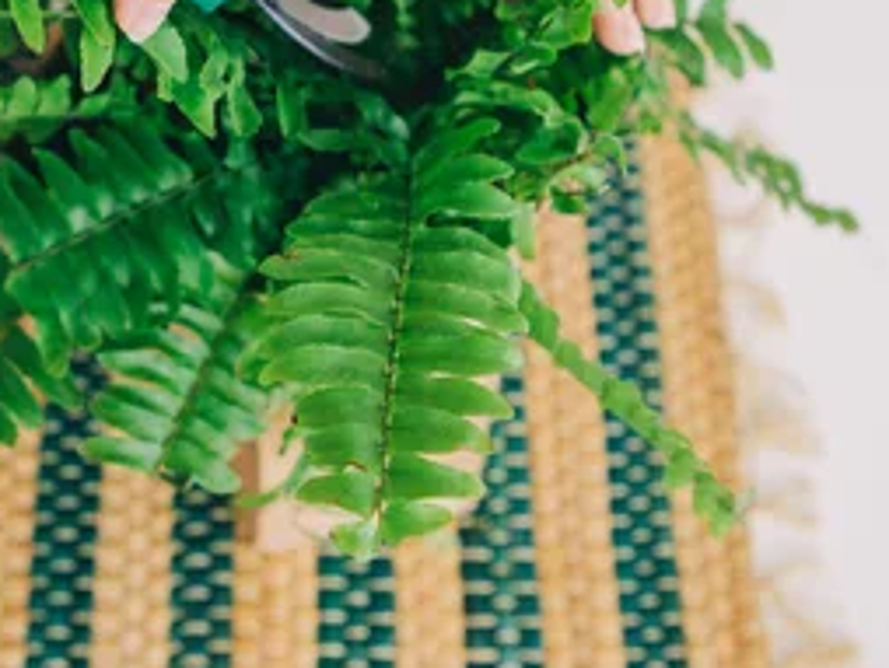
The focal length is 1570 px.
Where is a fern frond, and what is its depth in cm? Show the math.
Pixel: (397, 334)
Edges: (358, 554), (432, 134)
Apparent size = √((432 − 358)² + (554 − 134)²) = 426 px
True size ≈ 11.5 cm
Depth = focal length × true size / apparent size = 1570 × 11.5 / 426 = 42.4 cm
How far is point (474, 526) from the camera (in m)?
0.603
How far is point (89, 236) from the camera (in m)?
0.478
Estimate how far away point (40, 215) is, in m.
0.471
